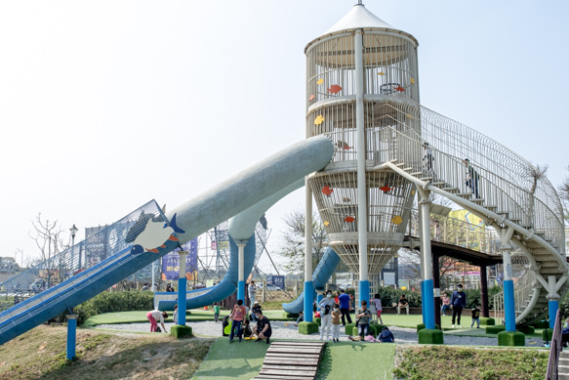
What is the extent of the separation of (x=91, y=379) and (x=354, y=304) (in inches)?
814

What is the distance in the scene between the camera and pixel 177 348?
19.0 metres

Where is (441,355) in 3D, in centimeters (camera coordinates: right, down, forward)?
(405, 430, 1644)

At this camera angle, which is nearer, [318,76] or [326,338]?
[326,338]

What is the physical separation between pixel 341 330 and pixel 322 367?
20.4 feet

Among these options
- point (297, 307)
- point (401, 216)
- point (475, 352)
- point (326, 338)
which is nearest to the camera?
point (475, 352)

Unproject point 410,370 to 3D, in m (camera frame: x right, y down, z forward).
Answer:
(3.16, 4.59, 15.95)

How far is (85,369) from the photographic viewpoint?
18.8 meters

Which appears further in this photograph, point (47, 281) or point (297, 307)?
point (297, 307)

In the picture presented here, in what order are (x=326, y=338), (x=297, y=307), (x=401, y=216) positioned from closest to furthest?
(x=326, y=338) → (x=401, y=216) → (x=297, y=307)

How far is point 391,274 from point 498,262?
27212mm

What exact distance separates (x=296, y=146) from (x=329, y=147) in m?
1.56

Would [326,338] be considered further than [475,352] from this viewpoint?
Yes

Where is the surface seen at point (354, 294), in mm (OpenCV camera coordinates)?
(4242, 6411, 38186)

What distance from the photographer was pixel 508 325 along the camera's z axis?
1983 centimetres

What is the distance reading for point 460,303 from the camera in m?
27.6

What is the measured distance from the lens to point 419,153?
23205 millimetres

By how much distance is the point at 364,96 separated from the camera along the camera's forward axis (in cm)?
2528

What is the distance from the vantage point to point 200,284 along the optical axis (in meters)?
54.1

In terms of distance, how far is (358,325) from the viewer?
63.1 feet

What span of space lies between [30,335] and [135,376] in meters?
8.30

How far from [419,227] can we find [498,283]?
1208 centimetres

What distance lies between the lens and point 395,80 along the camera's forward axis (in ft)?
84.7
